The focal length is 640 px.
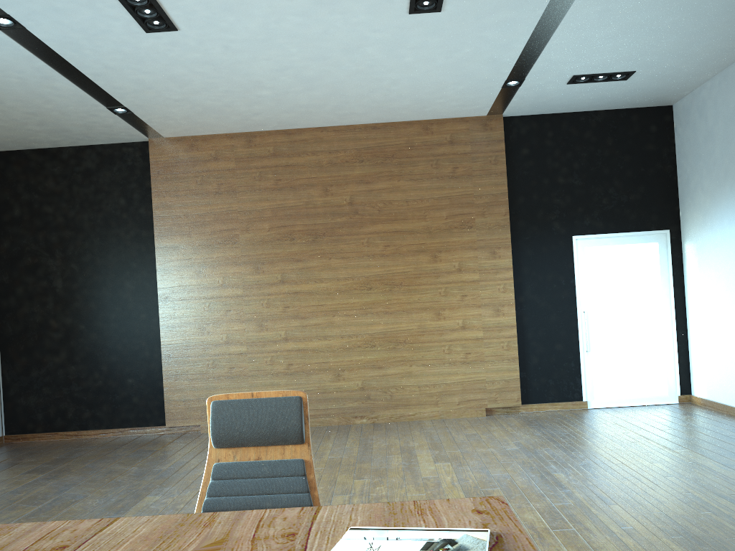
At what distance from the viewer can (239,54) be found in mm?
5568

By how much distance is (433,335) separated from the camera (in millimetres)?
7871

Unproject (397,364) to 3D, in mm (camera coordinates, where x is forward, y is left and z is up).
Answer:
(7879, -369, -734)

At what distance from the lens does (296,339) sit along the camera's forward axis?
7904mm

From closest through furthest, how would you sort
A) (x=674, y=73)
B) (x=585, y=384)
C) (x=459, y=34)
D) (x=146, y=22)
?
(x=146, y=22) → (x=459, y=34) → (x=674, y=73) → (x=585, y=384)

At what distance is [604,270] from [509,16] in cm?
384

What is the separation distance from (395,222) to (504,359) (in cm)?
216

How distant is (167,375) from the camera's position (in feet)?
26.0

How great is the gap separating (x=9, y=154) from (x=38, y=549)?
772cm

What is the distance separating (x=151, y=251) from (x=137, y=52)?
3.12m

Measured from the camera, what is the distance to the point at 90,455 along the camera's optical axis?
695cm

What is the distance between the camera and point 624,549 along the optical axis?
3.51 meters

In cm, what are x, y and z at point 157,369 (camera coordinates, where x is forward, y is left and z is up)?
(804, 266, -82)

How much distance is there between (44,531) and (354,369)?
19.7 ft

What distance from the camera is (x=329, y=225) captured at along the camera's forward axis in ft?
25.9

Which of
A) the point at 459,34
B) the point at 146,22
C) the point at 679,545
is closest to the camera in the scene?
the point at 679,545

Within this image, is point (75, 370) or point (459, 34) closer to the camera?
point (459, 34)

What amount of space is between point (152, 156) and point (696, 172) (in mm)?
6572

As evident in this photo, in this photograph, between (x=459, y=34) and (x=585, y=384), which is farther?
(x=585, y=384)

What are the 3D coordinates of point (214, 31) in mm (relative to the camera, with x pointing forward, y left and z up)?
(5105, 1230, 2193)

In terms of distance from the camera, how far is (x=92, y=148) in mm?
8070

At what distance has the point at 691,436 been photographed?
6.10 meters

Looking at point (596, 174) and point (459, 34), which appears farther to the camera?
point (596, 174)
